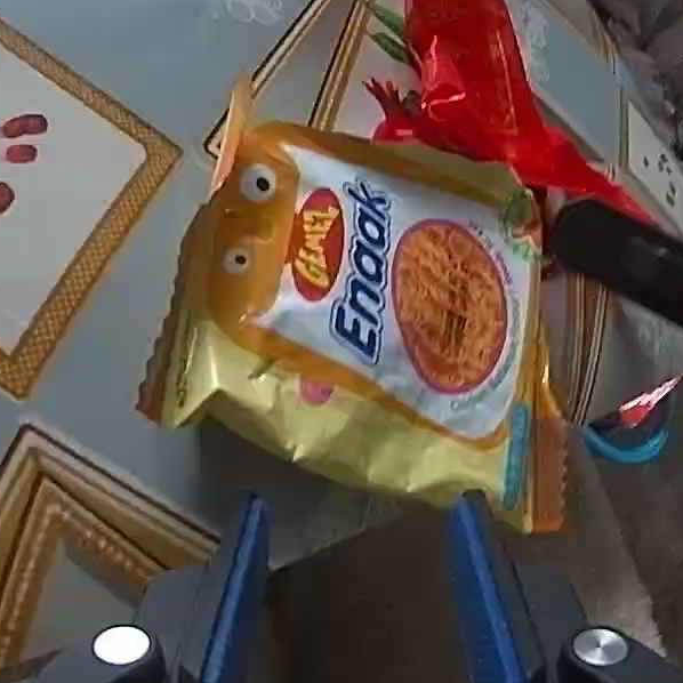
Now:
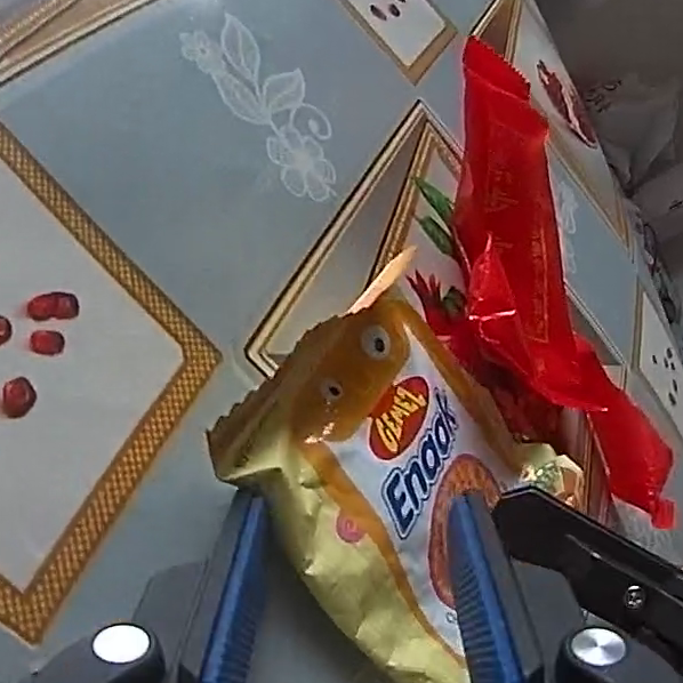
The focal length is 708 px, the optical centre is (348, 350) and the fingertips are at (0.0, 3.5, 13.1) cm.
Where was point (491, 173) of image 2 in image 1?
out of view
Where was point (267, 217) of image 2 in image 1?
[217, 40]
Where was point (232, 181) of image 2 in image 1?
[180, 14]
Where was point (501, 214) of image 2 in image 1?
[454, 23]
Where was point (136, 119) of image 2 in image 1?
out of view
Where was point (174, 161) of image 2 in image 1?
[124, 4]
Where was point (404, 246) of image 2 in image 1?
[357, 57]
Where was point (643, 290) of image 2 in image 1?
[629, 100]
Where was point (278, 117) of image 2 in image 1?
out of view
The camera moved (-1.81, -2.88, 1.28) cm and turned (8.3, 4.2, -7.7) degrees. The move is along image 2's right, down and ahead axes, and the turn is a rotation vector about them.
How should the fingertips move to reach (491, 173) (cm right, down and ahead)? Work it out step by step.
Same point in image 1: out of view, so can't triangulate
Estimated depth ≈ 20.5 cm
Right of the camera ≈ 4.3 cm
Down from the camera ≈ -5.3 cm
Offset = (right, down, depth) − fingertips = (4.3, -5.3, 20.5) − (0.0, 3.5, 13.1) = (4.3, -8.8, 7.4) cm
Would the fingertips close on that exact spot? no
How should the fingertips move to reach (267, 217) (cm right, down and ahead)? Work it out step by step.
Same point in image 1: (217, 40)
Lens distortion: too large to triangulate
Estimated depth ≈ 16.1 cm
Right of the camera = (x − centre x) × depth / focal length = (267 − 348) × 16.1 / 708 = -1.8 cm
Down from the camera = (y − centre y) × depth / focal length = (217 − 350) × 16.1 / 708 = -3.0 cm
Offset = (right, down, depth) − fingertips = (-1.8, -3.0, 16.1) − (0.0, 3.5, 13.1) = (-1.8, -6.5, 3.0) cm
Would the fingertips close on that exact spot? no
